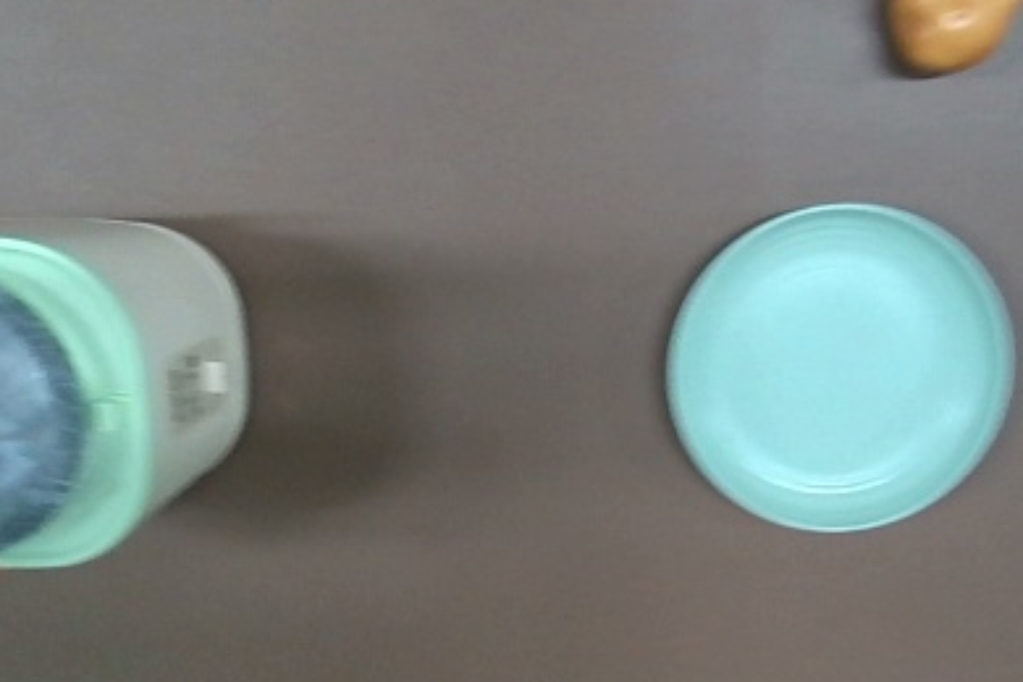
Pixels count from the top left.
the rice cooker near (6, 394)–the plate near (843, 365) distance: 43.4 centimetres
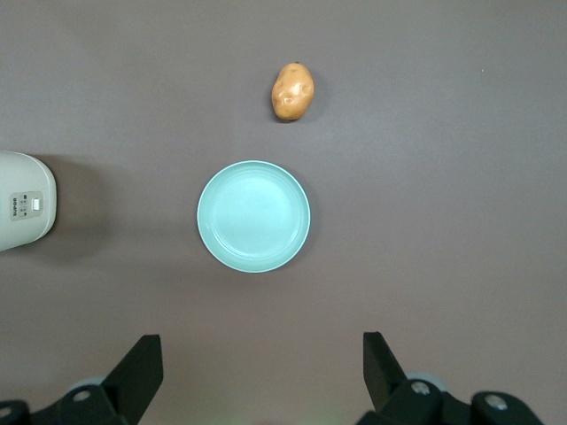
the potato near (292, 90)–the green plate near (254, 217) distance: 22.5 centimetres
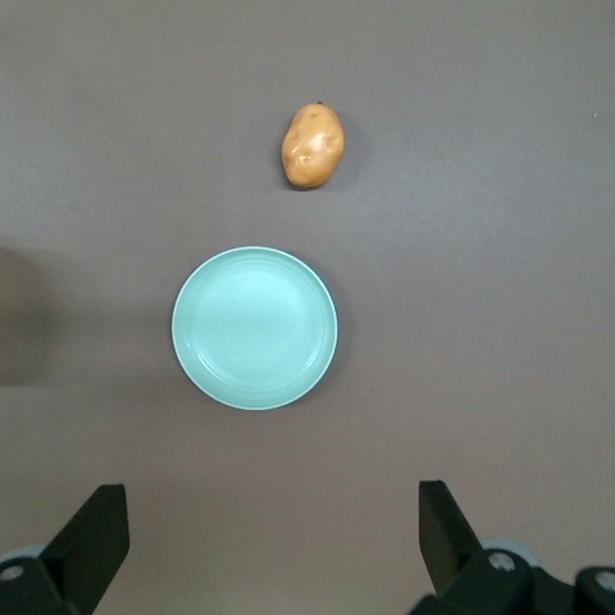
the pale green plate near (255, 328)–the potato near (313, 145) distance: 22.5 centimetres
